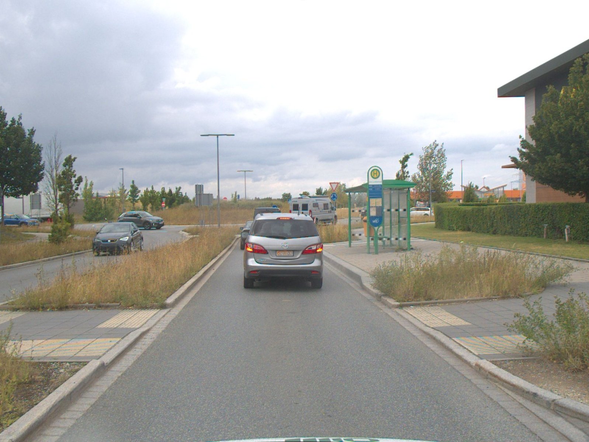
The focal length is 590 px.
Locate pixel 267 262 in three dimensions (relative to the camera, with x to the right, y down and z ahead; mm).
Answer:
(-566, 809, 12237)

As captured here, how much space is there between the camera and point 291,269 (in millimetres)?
12122

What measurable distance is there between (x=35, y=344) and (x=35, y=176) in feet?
128

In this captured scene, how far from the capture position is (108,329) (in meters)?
8.04

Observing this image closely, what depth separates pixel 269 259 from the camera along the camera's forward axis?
12204 mm

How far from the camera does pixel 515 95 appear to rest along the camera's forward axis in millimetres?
41530

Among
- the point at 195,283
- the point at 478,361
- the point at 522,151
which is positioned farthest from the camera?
the point at 522,151

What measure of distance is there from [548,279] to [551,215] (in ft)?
47.6

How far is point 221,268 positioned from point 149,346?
11.2 m

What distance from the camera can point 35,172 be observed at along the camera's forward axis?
41888 mm

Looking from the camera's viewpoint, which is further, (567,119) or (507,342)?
(567,119)

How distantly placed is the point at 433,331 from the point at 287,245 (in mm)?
4853

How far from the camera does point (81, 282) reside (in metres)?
11.0

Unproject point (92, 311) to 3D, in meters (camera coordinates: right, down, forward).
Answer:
(-3.28, 1.40, 9.69)

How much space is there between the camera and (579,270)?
12933 millimetres

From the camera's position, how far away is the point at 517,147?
23.4 m

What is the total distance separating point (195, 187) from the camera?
45159 millimetres

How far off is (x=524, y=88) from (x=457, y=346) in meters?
36.3

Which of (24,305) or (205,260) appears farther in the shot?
(205,260)

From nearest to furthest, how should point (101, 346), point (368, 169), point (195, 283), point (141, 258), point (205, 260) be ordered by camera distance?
point (101, 346), point (195, 283), point (141, 258), point (205, 260), point (368, 169)

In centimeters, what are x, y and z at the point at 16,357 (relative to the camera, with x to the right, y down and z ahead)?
(-258, 121, 556)

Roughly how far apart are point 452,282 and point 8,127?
3855 centimetres

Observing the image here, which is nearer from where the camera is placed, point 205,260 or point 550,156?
point 205,260
